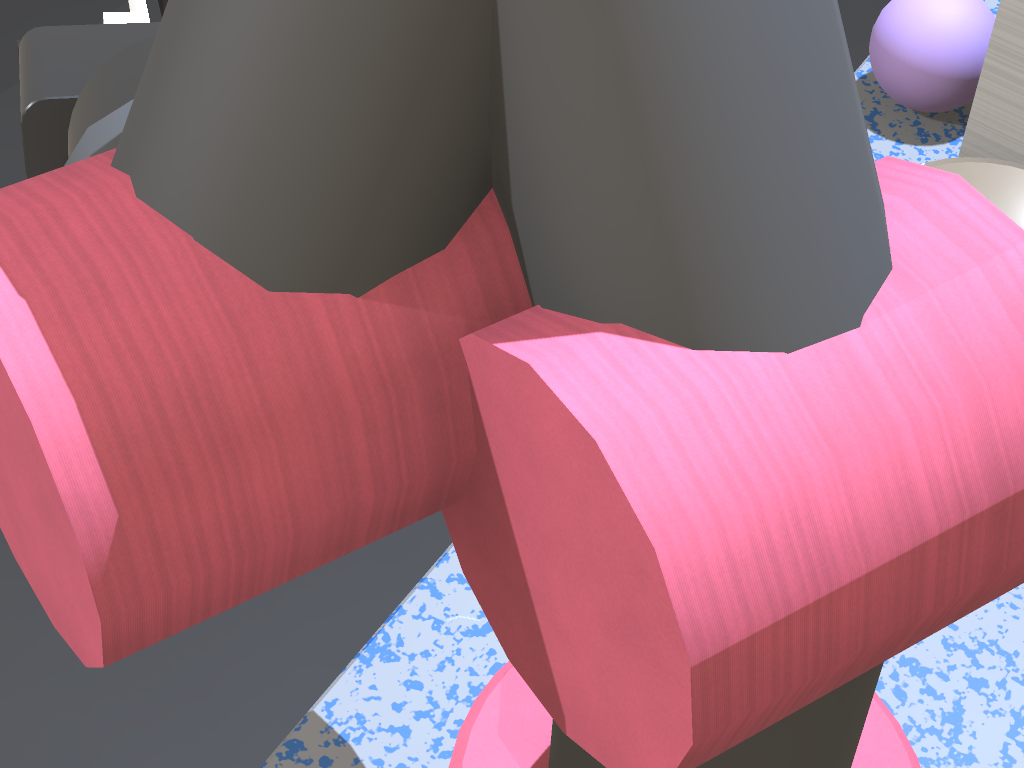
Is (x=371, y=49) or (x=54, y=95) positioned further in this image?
(x=54, y=95)

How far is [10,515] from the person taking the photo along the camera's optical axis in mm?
433

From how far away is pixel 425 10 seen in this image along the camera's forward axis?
364 mm

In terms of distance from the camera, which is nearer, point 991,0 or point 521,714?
point 521,714

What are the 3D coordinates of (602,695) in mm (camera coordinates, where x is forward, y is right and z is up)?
(407, 20, -68)

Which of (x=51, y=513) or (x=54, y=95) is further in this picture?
(x=54, y=95)

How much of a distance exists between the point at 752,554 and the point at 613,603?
33mm

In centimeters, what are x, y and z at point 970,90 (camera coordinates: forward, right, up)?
(77.7, 19.0, 12.2)

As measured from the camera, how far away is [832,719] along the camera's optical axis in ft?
1.45

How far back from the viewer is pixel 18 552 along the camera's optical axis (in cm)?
44.5

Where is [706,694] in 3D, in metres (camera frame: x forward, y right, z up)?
(0.370, 0.038, -0.061)

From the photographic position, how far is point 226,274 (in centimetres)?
38.2

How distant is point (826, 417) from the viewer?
1.233 ft

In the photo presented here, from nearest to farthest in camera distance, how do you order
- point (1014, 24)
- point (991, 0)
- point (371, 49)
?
point (371, 49), point (1014, 24), point (991, 0)

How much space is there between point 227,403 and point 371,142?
60mm

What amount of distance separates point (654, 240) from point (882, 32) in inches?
17.40

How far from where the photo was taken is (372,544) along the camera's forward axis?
5.117 ft

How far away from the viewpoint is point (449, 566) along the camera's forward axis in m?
0.63

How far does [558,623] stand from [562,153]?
106 millimetres

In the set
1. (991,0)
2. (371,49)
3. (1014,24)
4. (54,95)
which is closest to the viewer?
(371,49)

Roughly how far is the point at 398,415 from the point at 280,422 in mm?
27

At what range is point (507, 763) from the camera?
53.6 cm

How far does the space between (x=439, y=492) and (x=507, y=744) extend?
142 millimetres
